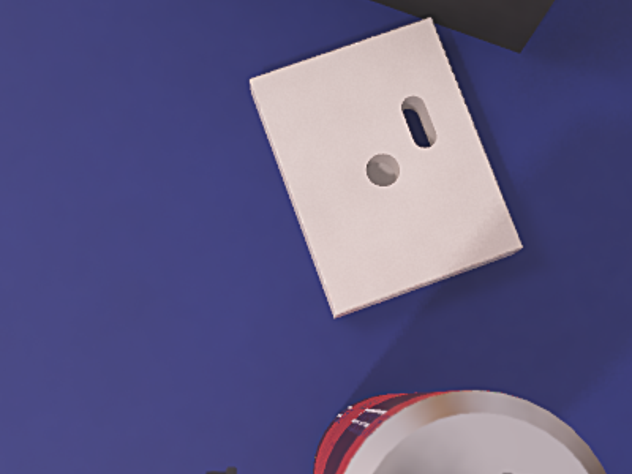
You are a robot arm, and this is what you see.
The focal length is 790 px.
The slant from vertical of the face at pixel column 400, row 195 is 90 degrees.
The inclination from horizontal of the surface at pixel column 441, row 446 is 0 degrees.
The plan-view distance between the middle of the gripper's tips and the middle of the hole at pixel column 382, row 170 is 4 inches.
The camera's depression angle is 78 degrees.
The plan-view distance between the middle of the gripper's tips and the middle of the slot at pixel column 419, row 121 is 4 inches.
